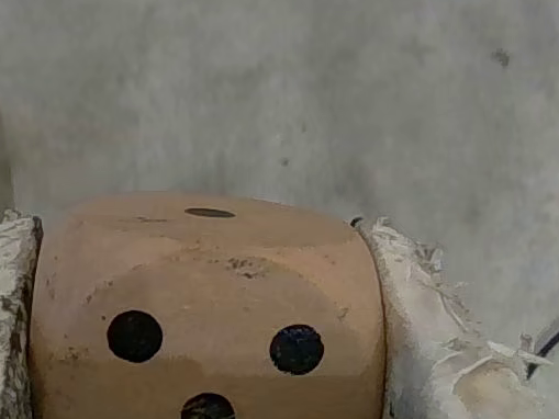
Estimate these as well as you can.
The spot at x=431, y=142 is at a depth of 769 millimetres.
The spot at x=23, y=200 is at a depth of 679 millimetres.
The spot at x=99, y=66 is at a depth of 751 millimetres.
The spot at x=523, y=2 is at a depth of 847 millimetres.
The spot at x=459, y=256 is at a depth of 726 millimetres.
